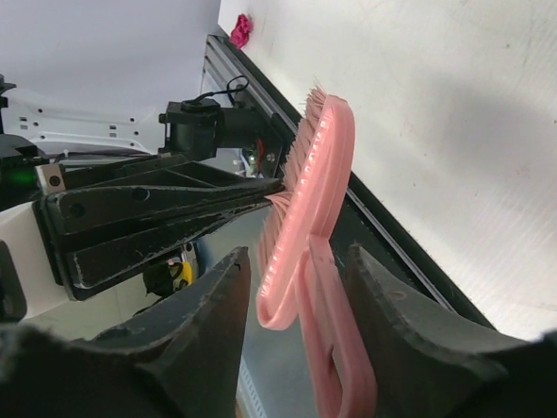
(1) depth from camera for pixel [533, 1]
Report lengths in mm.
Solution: Roughly 251 millimeters.
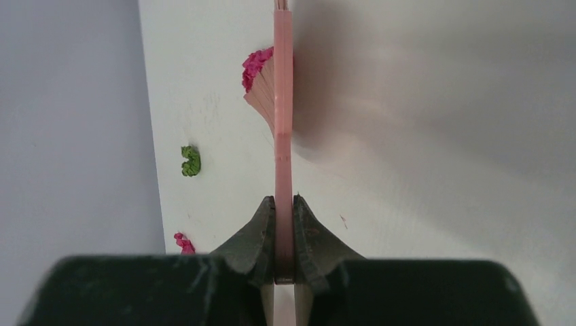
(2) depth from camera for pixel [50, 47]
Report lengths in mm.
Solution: Roughly 489 millimeters.
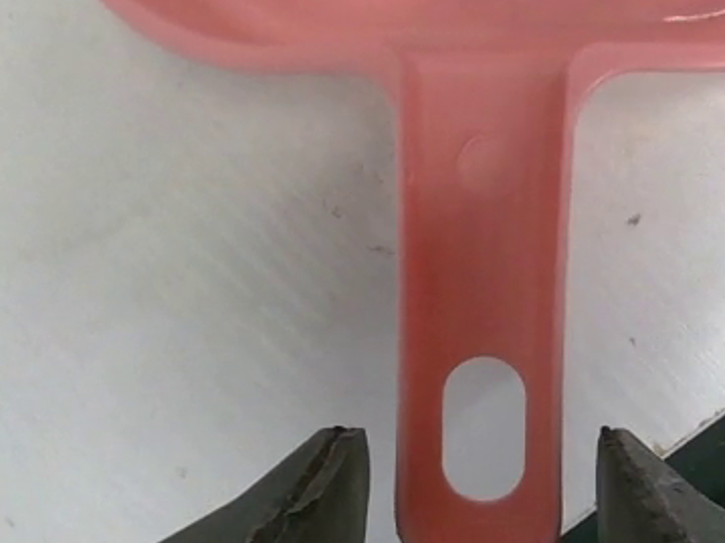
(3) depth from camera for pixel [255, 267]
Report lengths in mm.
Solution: Roughly 180 millimeters.
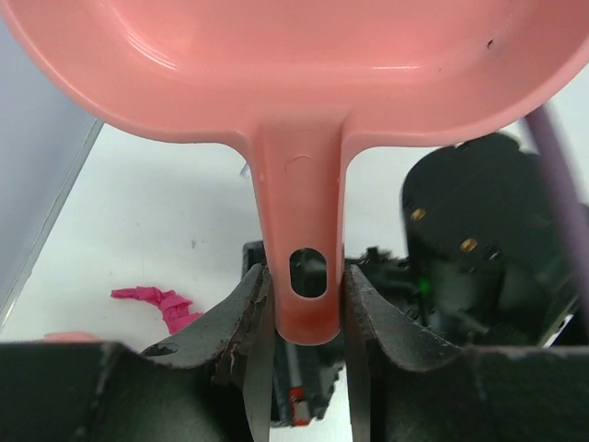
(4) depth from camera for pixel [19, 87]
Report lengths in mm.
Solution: Roughly 454 millimeters.
